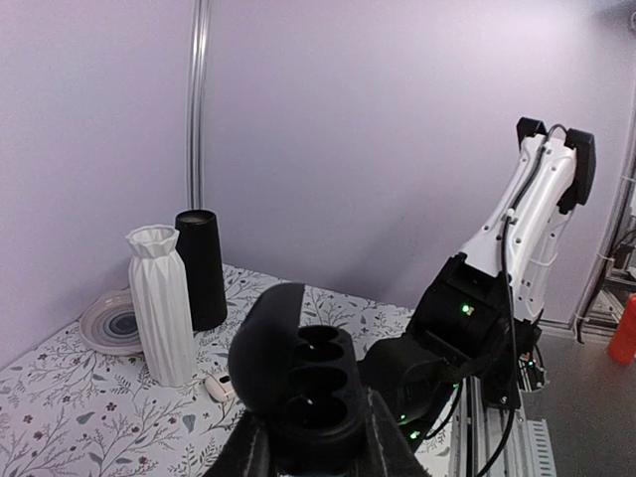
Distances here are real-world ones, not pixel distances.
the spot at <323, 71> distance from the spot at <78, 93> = 49.9cm.
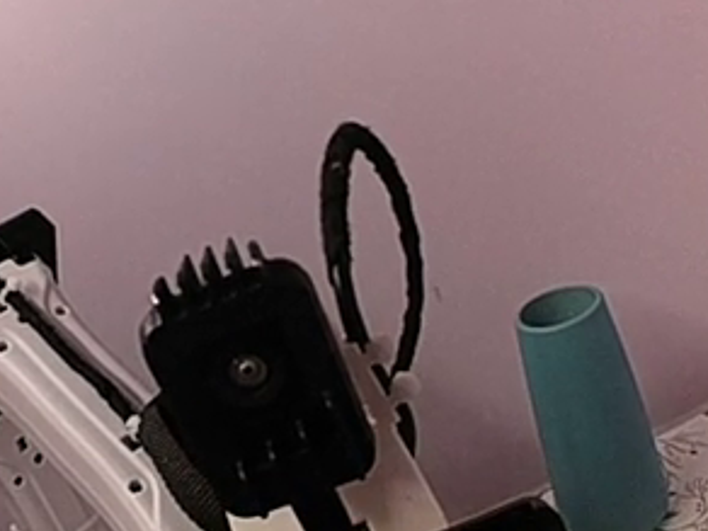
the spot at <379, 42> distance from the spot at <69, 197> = 29.9cm.
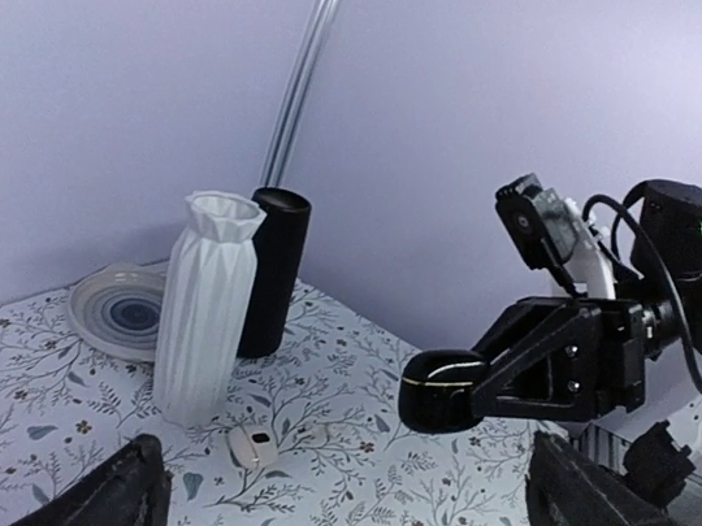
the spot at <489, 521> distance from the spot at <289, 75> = 76.6cm.
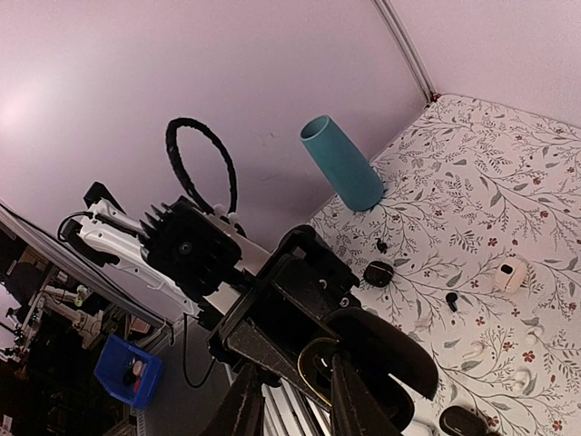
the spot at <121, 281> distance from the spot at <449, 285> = 76.0cm.
